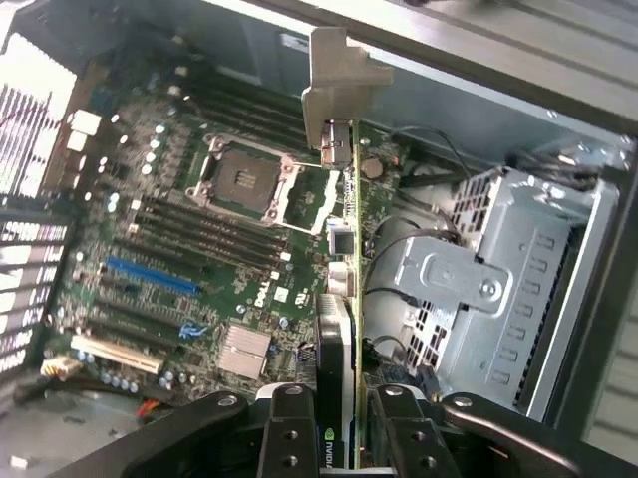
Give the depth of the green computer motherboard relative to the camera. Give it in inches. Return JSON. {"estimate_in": 15.0}
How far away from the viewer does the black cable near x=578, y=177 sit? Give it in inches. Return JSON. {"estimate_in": 11.1}
